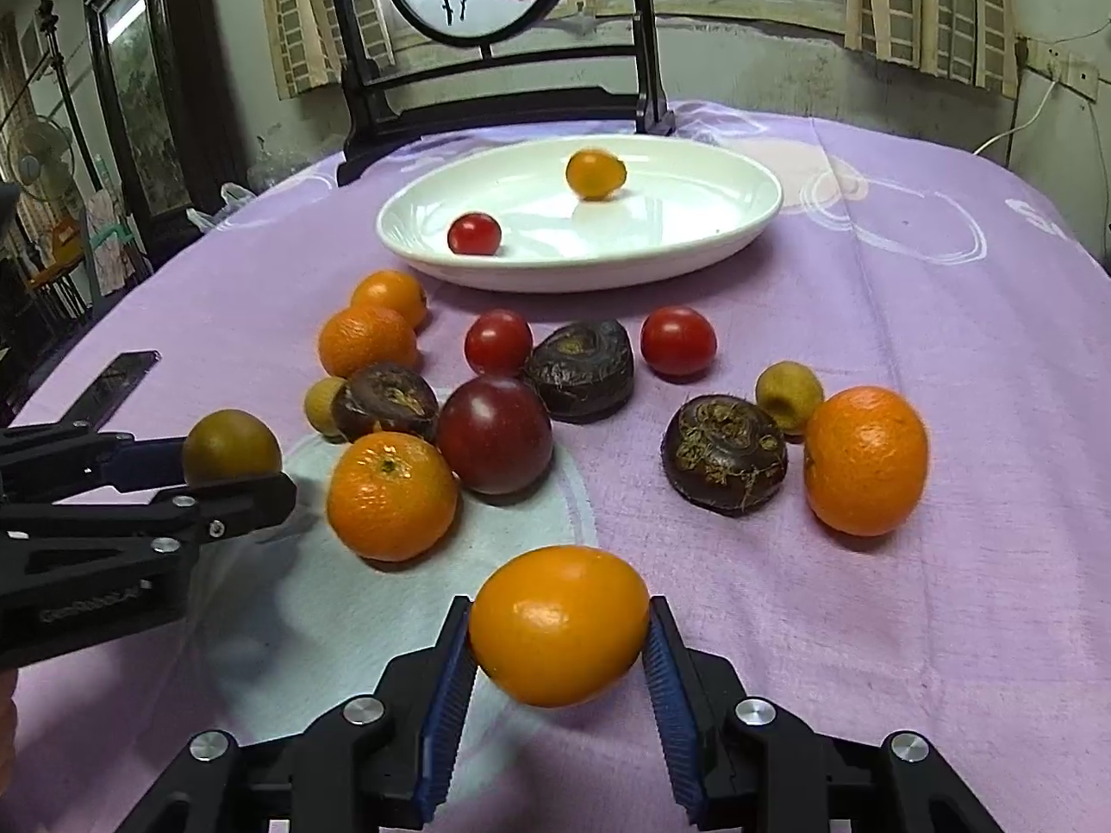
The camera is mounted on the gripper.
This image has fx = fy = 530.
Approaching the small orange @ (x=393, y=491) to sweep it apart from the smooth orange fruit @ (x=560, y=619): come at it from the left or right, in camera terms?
right
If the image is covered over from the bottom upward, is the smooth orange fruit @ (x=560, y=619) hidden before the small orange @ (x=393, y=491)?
yes
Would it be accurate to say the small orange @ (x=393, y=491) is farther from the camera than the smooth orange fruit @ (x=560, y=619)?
yes
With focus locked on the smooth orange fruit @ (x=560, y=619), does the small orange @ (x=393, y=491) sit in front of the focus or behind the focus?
behind the focus
